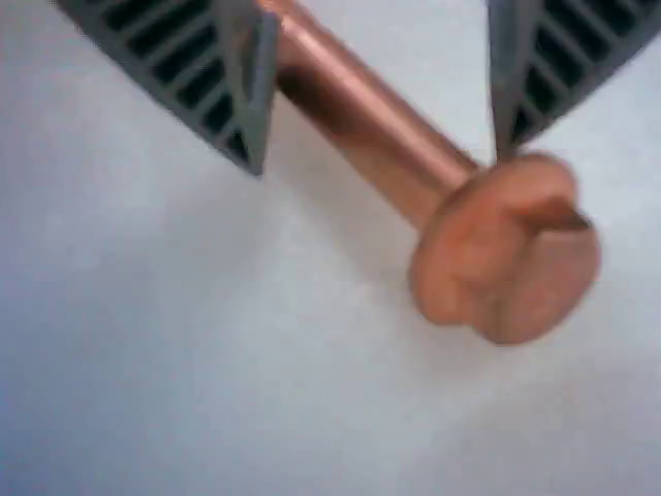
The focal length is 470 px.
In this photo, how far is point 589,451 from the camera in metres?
0.176

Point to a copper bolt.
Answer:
[407, 155]

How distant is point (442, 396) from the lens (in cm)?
16.9

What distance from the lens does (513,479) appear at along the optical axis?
18.5cm

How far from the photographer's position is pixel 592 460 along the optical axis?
17.8cm

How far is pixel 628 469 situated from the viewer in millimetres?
178

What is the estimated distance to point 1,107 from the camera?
0.134 m
